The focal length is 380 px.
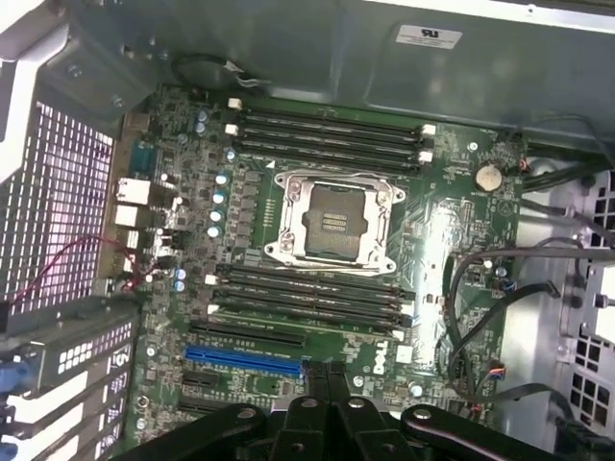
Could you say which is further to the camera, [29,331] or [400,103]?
[400,103]

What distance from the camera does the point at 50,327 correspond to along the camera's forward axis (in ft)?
0.709

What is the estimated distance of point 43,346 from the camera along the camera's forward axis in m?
0.193

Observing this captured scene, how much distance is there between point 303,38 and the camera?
21.4cm

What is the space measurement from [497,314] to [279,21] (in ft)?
0.860

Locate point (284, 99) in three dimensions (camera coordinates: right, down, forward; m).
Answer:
(-0.018, -0.109, 0.304)

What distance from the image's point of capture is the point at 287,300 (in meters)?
0.297

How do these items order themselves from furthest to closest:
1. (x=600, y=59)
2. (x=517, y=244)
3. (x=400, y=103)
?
(x=517, y=244), (x=400, y=103), (x=600, y=59)

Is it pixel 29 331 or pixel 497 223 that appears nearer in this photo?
pixel 29 331

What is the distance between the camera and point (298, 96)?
299mm

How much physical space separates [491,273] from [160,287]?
0.863 ft

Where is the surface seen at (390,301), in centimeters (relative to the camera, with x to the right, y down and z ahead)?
(6.5, 5.2, 29.5)

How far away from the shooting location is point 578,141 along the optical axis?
0.299m

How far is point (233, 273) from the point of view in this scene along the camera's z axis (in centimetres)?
29.8

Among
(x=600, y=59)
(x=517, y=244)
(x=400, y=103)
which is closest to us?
(x=600, y=59)

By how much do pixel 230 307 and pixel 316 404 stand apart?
202 millimetres

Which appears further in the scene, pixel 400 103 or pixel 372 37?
pixel 400 103

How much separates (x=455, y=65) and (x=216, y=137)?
0.181 meters

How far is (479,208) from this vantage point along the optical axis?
0.982 feet

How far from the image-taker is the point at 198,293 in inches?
11.87

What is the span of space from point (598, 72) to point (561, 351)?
0.222m

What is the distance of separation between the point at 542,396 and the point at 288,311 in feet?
0.724

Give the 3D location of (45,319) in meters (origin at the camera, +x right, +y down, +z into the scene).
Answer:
(-0.153, 0.050, 0.219)
